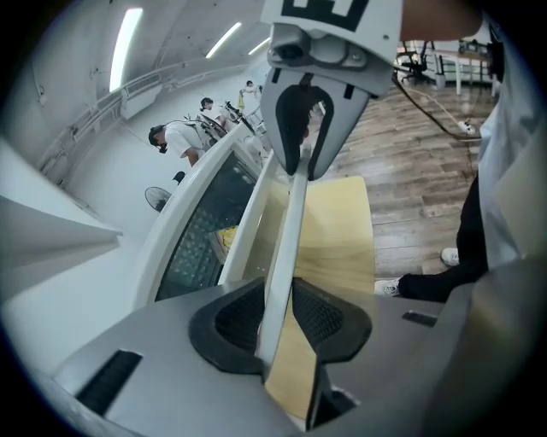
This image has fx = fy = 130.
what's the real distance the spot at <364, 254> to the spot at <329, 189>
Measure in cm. 21.3 centimetres
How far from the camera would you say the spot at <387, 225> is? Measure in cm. 73.9 centimetres
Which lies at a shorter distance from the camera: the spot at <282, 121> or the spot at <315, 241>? the spot at <282, 121>
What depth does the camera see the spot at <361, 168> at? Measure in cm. 110.3 centimetres
